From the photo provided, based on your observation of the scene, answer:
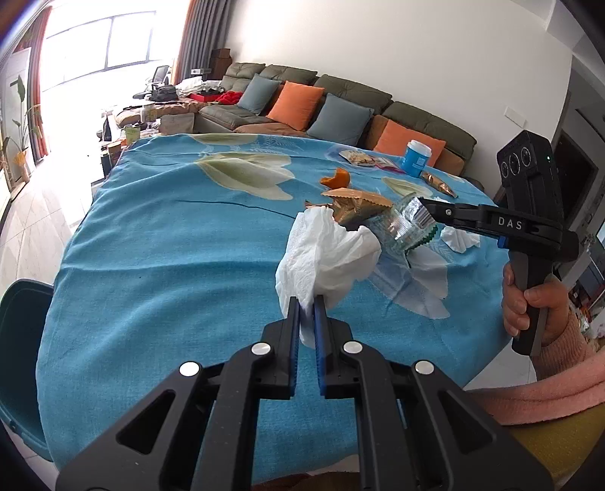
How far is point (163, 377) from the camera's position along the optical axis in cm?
9.7

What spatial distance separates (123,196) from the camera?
190 millimetres

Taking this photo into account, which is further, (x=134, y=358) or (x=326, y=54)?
(x=326, y=54)

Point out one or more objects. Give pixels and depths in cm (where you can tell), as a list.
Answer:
- tissue (325, 257): 12.6 cm
- clear wrapper (407, 225)

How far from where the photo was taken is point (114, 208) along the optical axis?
17.6cm

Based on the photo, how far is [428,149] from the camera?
0.451m

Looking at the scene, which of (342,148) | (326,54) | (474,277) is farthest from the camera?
(326,54)

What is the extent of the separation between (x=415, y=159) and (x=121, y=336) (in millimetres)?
569

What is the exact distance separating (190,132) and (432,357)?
46.14 inches

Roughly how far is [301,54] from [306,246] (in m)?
2.654

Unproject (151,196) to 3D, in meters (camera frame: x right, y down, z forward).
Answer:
(-0.165, -0.051, 0.206)

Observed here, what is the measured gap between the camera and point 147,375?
0.093m

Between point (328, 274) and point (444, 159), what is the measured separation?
1.527 m

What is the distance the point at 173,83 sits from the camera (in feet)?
7.845

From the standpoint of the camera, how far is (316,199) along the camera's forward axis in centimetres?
28.4

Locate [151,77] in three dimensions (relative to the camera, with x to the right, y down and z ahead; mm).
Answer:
(-2670, -2871, 2565)

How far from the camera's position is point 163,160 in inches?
10.57

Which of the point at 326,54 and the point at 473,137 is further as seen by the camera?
the point at 326,54
